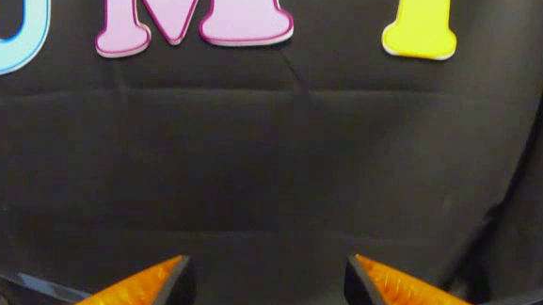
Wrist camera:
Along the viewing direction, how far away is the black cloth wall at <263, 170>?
about 56.1 cm
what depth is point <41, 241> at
about 67.9 cm
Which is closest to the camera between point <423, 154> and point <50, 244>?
point <423, 154>
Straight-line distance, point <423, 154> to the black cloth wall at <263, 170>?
about 31.2 cm
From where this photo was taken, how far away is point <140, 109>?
about 51.7 cm
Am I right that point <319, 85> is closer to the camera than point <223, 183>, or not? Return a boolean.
true
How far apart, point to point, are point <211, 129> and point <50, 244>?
about 67.9 cm
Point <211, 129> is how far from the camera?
about 53.0 cm
